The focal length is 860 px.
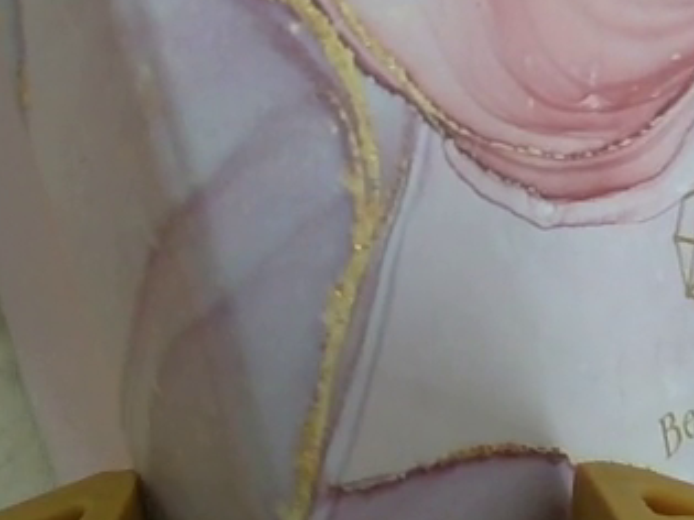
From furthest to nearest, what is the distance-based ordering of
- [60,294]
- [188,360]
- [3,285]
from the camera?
[3,285] > [60,294] > [188,360]

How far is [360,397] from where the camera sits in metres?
0.078

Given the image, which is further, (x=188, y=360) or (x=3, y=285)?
(x=3, y=285)

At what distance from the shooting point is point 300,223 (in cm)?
7.5

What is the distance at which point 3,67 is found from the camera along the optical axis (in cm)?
8.7

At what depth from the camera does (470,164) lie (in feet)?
0.278

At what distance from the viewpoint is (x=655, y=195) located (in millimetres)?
100

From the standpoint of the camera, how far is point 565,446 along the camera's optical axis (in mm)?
91

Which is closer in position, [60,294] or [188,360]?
[188,360]

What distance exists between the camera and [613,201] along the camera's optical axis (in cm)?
9.6

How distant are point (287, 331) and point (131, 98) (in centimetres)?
2.4

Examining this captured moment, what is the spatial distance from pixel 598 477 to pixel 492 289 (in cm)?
2.2

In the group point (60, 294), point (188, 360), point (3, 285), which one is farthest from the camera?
point (3, 285)

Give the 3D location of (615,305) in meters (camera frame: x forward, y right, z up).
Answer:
(0.097, 0.030, -0.005)

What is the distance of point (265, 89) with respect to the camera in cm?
7.3

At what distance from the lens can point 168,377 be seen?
7.9 cm

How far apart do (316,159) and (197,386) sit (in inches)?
0.88

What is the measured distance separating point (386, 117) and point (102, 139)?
0.026 m

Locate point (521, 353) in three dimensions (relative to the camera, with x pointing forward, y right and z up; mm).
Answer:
(88, 18, -9)

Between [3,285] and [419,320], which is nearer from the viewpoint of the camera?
[419,320]

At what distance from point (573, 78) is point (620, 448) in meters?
0.041

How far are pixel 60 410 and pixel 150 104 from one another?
0.056 metres

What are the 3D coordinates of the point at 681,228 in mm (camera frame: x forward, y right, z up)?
(104, 41, 4)
